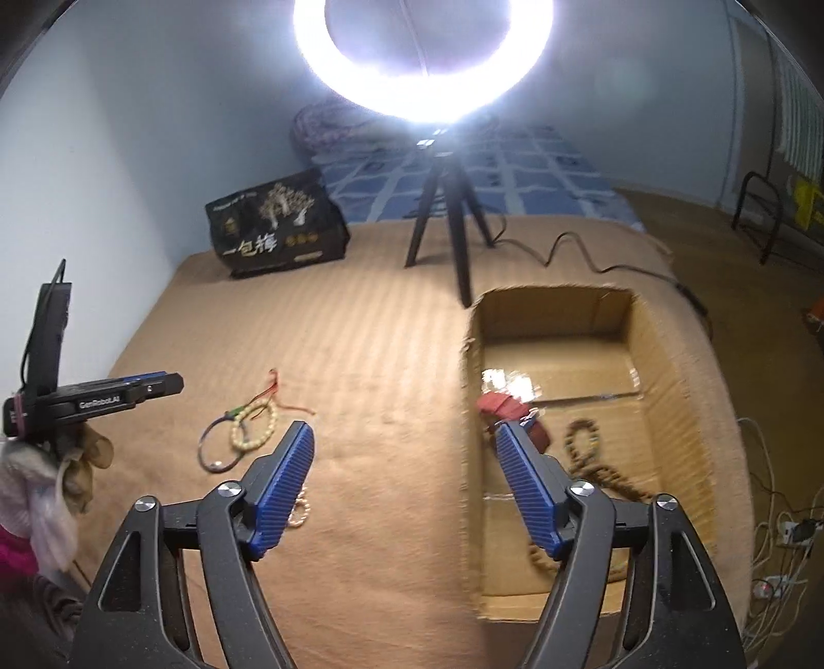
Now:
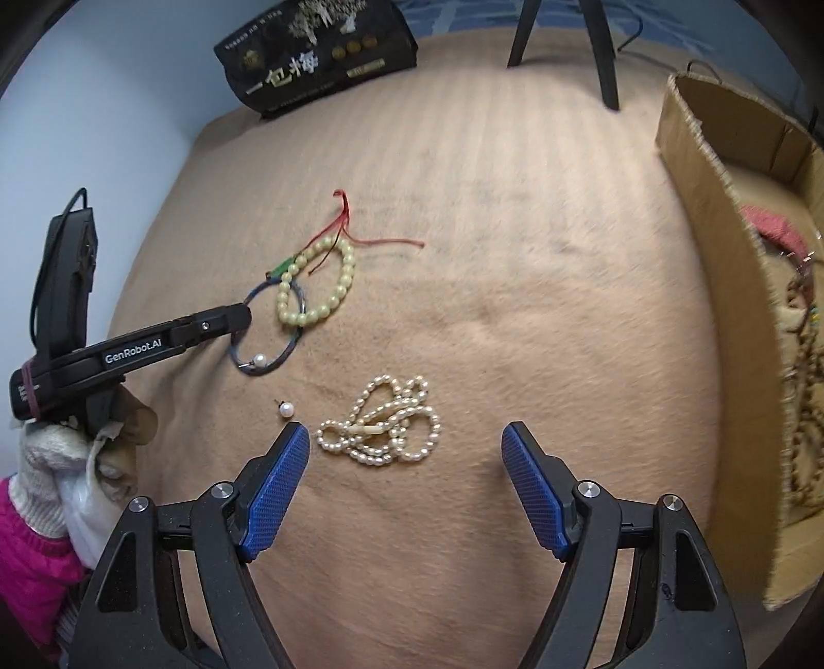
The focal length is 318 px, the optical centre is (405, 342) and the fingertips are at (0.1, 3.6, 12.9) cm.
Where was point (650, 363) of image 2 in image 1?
[425, 485]
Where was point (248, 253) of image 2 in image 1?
[213, 393]
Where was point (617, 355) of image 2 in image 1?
[405, 480]
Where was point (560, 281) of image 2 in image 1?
[380, 440]
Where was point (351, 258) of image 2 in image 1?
[275, 414]
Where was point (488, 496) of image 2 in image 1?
[331, 547]
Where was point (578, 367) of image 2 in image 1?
[382, 486]
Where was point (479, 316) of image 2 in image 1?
[335, 456]
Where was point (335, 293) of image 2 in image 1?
[264, 434]
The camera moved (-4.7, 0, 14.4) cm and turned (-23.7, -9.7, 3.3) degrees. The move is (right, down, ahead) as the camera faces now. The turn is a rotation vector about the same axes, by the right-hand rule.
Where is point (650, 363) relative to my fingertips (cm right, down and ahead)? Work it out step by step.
Same point in image 1: (425, 485)
Lens distortion: too large to triangulate
Estimated depth ≈ 11.1 cm
Right of the camera ≈ 11.0 cm
Down from the camera ≈ 1.0 cm
Offset = (right, down, depth) − fingertips = (11.0, 1.0, 11.1) − (0.1, 3.6, 12.9) = (10.9, -2.6, -1.8) cm
Is that point where the fingertips would close? no
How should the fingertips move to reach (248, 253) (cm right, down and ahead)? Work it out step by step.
Same point in image 1: (213, 393)
Lens distortion: too large to triangulate
Estimated depth ≈ 23.8 cm
Right of the camera ≈ -13.3 cm
Down from the camera ≈ -7.5 cm
Offset = (right, down, depth) − fingertips = (-13.3, -7.5, 23.8) − (0.1, 3.6, 12.9) = (-13.4, -11.1, 10.9) cm
Is that point where the fingertips would close? no
